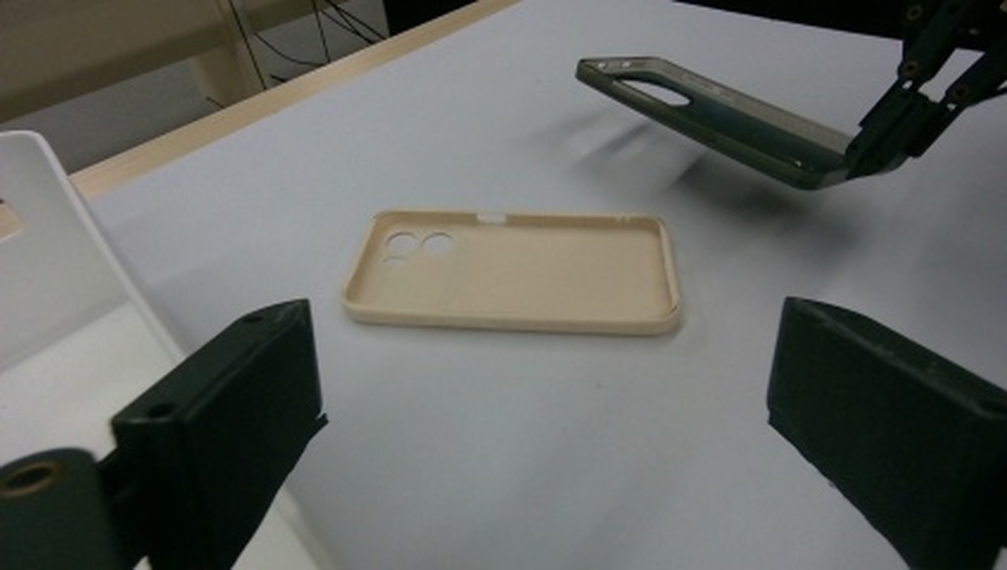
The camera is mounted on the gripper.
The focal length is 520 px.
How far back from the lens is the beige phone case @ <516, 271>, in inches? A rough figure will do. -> 11
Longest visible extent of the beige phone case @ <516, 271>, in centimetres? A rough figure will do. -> 17
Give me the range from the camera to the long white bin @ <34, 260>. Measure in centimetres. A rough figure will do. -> 24
